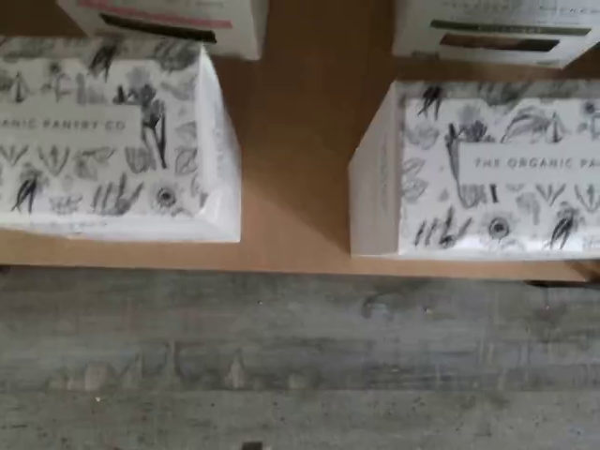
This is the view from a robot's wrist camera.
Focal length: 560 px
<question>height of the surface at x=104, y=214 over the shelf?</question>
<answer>Approximately 7.2 inches.</answer>
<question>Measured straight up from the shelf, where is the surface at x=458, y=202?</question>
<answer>Approximately 7.4 inches.</answer>
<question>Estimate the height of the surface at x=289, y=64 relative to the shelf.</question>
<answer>Approximately 0.0 inches.</answer>
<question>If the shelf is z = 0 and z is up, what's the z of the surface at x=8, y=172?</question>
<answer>Approximately 7.2 inches.</answer>
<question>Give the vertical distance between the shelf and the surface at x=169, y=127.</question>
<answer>Approximately 7.3 inches.</answer>
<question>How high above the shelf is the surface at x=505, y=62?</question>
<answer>Approximately 0.0 inches.</answer>
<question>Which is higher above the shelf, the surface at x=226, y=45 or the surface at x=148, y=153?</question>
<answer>The surface at x=148, y=153.</answer>
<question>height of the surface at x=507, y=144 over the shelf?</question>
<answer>Approximately 7.4 inches.</answer>
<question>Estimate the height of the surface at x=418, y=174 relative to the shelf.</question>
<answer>Approximately 7.4 inches.</answer>
